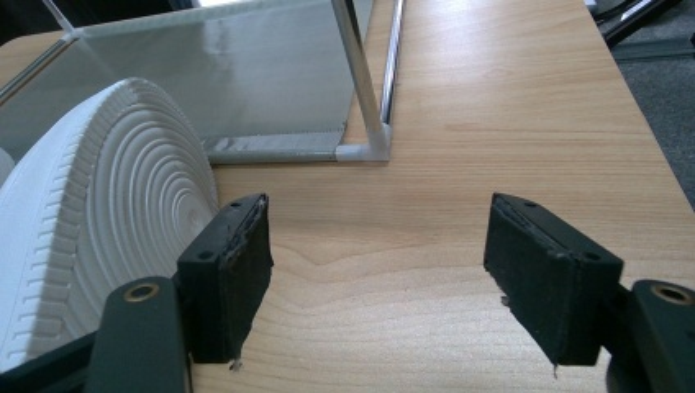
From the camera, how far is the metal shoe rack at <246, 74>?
Approximately 34.1 centimetres.
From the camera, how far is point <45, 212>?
Approximately 12.1 centimetres.
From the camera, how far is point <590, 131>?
Approximately 22.0 centimetres.
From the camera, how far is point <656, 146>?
Approximately 20.5 centimetres.
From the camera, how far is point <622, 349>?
Approximately 6.2 centimetres.
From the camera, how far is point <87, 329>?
Approximately 12.1 centimetres.
